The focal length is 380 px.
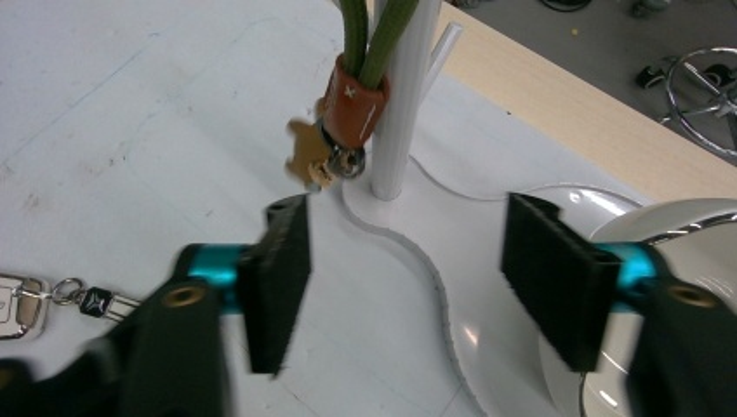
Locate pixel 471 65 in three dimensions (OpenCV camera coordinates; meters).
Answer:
(0.087, -0.120, 0.316)

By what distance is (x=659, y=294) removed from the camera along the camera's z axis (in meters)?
0.066

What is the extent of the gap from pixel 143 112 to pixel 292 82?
11.3cm

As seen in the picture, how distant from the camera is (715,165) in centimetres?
28.7

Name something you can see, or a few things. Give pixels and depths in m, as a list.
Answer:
- keychain [353, 105]: 0.131 m

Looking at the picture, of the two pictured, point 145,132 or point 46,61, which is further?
point 46,61

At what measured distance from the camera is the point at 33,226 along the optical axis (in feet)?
0.817

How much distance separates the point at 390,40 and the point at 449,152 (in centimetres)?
16.7

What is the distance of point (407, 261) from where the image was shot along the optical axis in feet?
0.792

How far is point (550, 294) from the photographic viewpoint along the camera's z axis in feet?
0.281

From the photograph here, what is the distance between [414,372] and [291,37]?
0.265m

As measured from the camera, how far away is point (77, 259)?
24.1 cm

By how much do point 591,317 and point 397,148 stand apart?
132mm

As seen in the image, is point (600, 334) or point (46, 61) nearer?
point (600, 334)

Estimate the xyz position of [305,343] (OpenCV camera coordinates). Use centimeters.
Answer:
(-3.7, 8.1, 22.5)

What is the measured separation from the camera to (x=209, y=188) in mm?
259

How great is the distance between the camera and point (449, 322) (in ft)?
0.712

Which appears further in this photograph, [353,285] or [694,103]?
[694,103]
